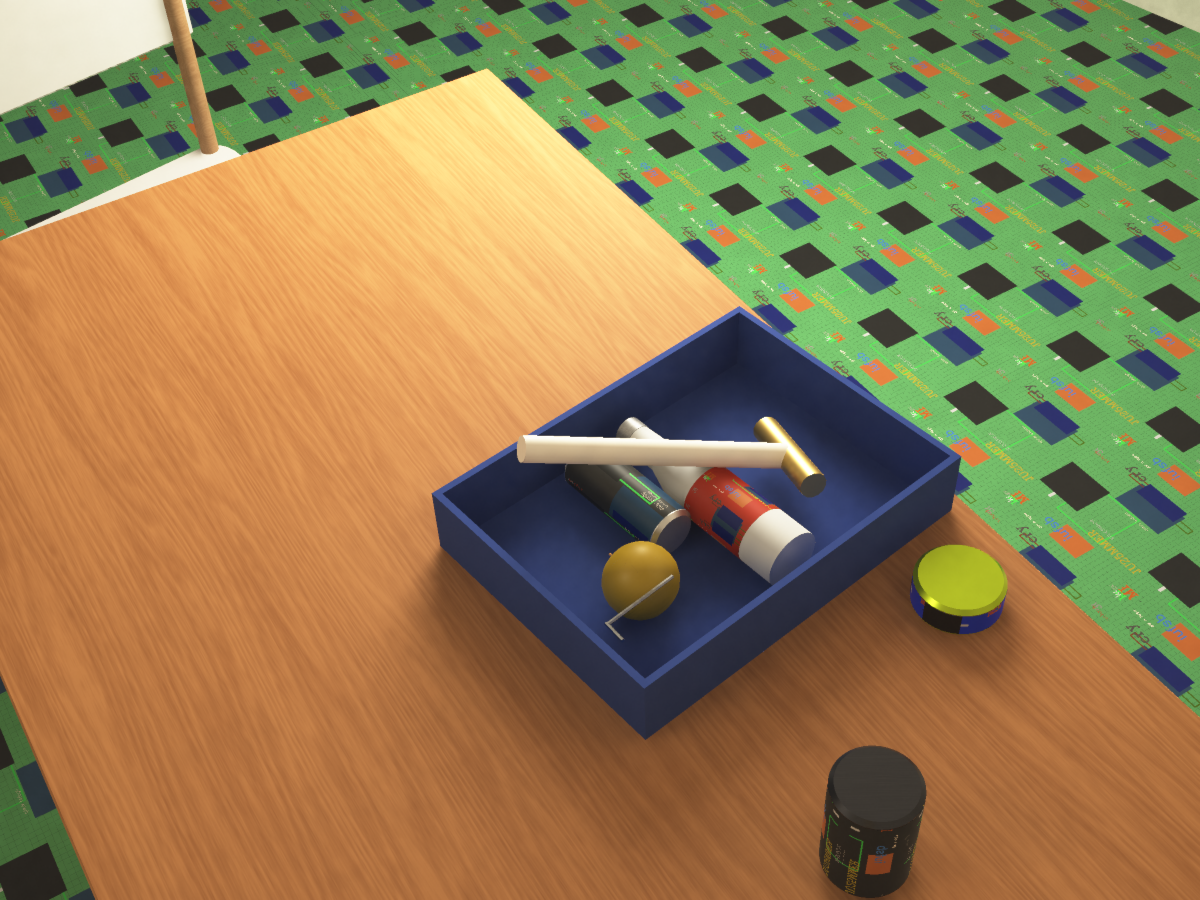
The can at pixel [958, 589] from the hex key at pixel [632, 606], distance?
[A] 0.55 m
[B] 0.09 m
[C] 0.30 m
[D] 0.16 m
[C]
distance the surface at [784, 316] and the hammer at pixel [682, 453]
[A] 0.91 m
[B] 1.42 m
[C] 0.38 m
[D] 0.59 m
[B]
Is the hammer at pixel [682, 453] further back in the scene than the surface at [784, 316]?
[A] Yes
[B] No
[B]
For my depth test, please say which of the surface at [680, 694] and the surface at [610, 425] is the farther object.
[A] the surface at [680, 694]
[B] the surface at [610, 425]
[B]
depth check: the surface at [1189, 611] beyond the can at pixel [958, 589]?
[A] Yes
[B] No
[A]
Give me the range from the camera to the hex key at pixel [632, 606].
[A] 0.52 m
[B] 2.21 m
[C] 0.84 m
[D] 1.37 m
[D]
